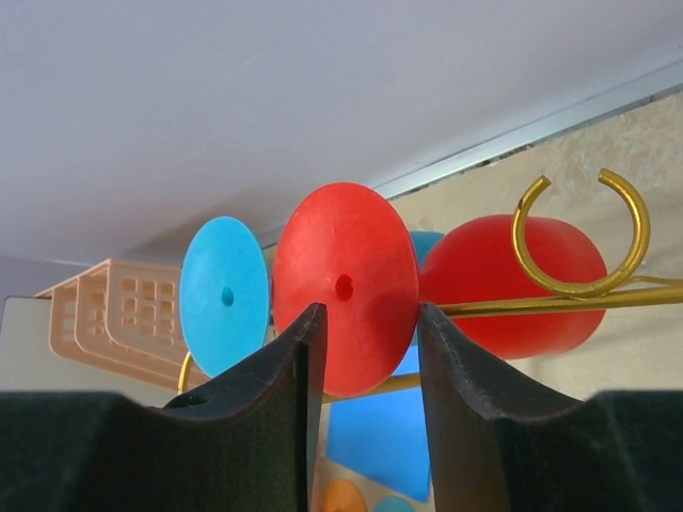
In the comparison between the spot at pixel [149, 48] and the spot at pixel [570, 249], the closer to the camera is the spot at pixel [570, 249].
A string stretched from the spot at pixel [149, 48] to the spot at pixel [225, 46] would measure 5.2cm.
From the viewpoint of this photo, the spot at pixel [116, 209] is 62.5cm away.
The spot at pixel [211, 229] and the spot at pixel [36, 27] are 20.7cm apart.
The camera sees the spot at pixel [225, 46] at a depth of 34.0cm.
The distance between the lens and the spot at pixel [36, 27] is 30.8cm.
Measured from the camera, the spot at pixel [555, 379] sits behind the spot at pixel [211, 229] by 20.9cm.
